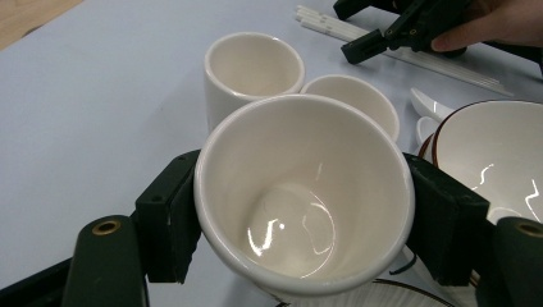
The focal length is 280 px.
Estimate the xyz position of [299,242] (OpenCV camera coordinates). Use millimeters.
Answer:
(11, 34, 108)

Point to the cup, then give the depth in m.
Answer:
[301,197], 0.121 m

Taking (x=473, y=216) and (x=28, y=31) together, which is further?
(x=28, y=31)

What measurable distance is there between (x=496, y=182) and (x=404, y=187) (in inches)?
5.10

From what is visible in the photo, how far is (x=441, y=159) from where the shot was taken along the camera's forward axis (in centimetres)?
15.6

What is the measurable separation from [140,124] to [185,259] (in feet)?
0.551

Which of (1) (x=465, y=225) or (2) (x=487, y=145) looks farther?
(2) (x=487, y=145)

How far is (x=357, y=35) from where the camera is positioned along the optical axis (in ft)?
1.040

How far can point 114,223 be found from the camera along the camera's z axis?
6.7cm

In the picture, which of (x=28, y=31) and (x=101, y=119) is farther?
(x=28, y=31)

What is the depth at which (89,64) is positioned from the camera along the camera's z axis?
0.241 m

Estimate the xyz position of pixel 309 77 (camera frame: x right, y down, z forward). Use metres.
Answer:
(0.037, -0.076, 0.275)

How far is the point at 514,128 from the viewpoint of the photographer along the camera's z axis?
163mm

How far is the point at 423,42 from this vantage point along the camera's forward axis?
24.6 cm

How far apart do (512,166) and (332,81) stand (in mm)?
121

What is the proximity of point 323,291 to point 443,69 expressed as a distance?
326 millimetres

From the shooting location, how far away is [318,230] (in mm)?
111

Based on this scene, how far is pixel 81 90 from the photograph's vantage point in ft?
0.736
